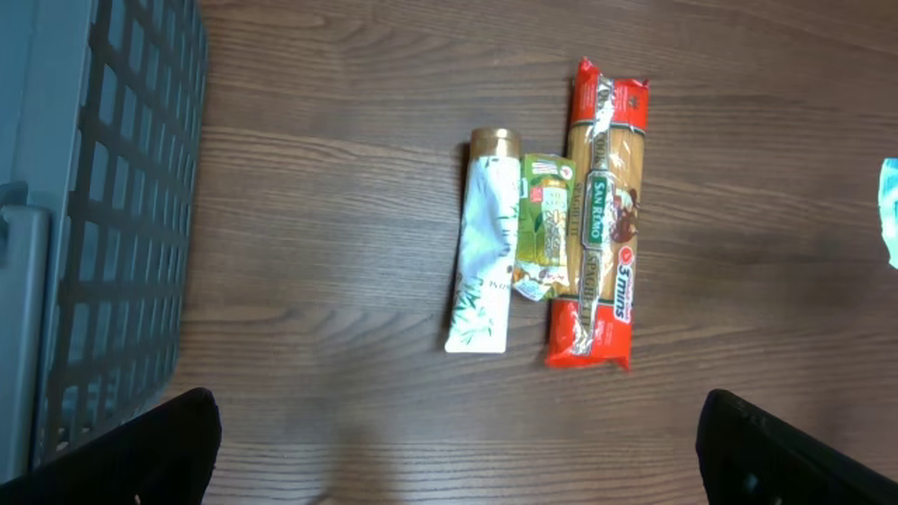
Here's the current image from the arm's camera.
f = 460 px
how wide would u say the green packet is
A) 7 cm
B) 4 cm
B
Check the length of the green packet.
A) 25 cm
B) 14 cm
B
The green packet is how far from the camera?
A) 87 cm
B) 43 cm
B
